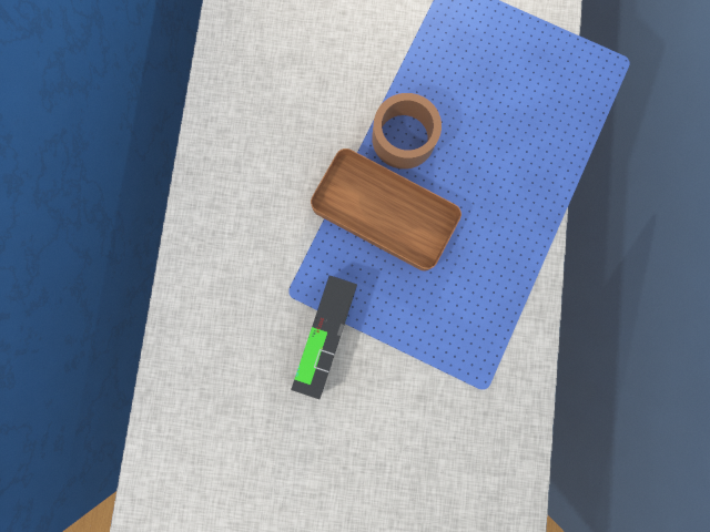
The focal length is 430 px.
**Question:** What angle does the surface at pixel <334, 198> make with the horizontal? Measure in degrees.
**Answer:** 0

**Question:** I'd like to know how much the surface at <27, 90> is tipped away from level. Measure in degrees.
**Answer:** 90

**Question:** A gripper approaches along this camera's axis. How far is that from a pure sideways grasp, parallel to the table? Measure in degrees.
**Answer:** 84

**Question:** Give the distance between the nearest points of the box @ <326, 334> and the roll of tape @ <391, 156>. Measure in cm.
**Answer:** 19

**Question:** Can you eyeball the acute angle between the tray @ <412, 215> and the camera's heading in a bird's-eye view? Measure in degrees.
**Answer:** 66

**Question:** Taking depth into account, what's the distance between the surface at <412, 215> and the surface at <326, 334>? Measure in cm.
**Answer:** 22

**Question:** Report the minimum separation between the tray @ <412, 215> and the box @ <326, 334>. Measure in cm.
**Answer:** 7

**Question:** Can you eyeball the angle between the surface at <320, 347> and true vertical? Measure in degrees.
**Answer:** 90

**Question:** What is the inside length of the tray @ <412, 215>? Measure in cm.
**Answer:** 20

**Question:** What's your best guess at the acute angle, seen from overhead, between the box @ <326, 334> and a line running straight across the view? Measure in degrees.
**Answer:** 72

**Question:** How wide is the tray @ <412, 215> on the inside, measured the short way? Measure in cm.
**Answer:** 10

